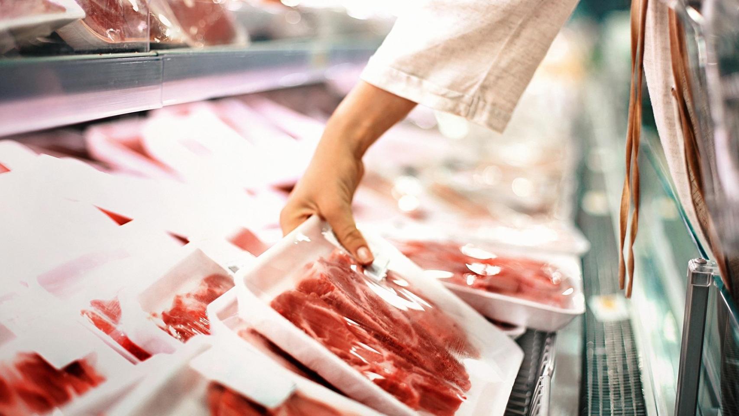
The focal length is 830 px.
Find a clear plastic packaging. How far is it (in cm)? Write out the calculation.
Location: (504, 281)
Edges: (396, 244), (584, 304)
Size in the image = sqrt((584 - 396)^2 + (304 - 244)^2) = 197 px
Physical size: about 19.7 cm
Depth = focal length * physical size / size in the image = 830 * 19.7 / 197 = 83.0 cm
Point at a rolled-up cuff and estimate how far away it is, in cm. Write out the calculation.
Location: (435, 95)
Edges: (364, 69), (507, 122)
Size in the image = sqrt((507 - 364)^2 + (122 - 69)^2) = 153 px
Physical size: about 13.5 cm
Depth = focal length * physical size / size in the image = 830 * 13.5 / 153 = 73.2 cm
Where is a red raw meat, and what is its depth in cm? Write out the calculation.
Location: (492, 270)
Edges: (399, 247), (572, 291)
Size in the image = sqrt((572 - 399)^2 + (291 - 247)^2) = 179 px
Physical size: about 18.3 cm
Depth = focal length * physical size / size in the image = 830 * 18.3 / 179 = 84.9 cm
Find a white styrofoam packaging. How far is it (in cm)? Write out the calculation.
Location: (522, 305)
Edges: (393, 238), (584, 305)
Size in the image = sqrt((584 - 393)^2 + (305 - 238)^2) = 202 px
Physical size: about 19.2 cm
Depth = focal length * physical size / size in the image = 830 * 19.2 / 202 = 78.9 cm
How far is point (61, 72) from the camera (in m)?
0.628
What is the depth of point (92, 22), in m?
0.652
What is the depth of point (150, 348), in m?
0.596
